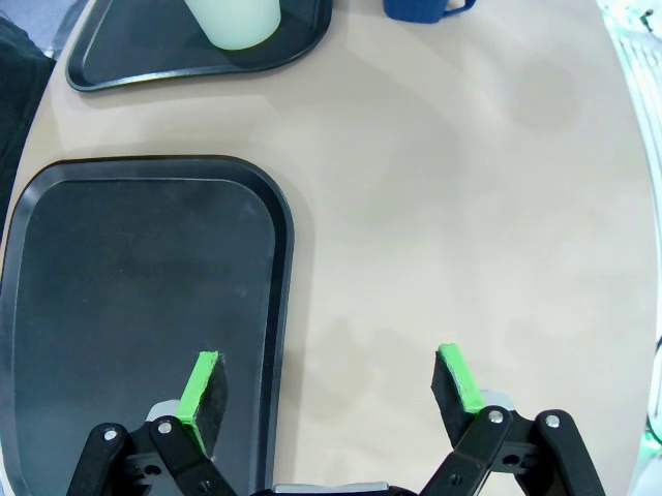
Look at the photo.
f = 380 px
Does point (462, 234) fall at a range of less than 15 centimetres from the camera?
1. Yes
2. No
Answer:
2
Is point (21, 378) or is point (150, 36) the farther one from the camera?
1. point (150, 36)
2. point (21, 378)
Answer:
1
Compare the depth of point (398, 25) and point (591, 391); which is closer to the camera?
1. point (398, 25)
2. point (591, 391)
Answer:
2
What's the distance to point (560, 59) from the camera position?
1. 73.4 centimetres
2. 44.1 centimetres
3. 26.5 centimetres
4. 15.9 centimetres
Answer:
3
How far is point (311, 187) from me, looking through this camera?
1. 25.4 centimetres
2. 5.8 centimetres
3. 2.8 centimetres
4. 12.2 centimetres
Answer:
1
